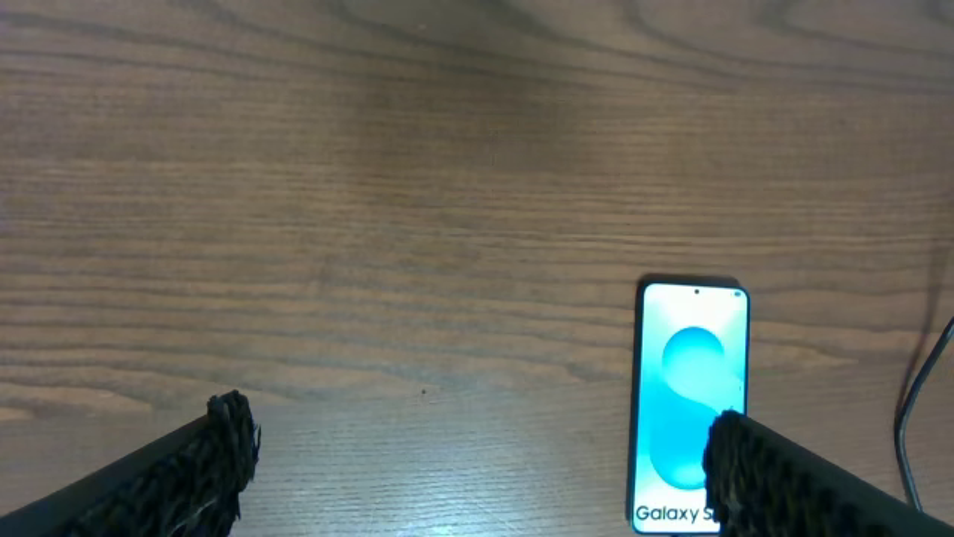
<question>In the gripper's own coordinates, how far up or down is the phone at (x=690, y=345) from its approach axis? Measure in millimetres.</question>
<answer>down: 106</answer>
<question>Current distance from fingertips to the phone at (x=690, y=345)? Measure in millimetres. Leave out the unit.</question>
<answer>252</answer>
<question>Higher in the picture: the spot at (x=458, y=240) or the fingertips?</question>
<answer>the spot at (x=458, y=240)</answer>
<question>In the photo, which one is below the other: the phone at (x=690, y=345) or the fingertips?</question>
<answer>the fingertips</answer>
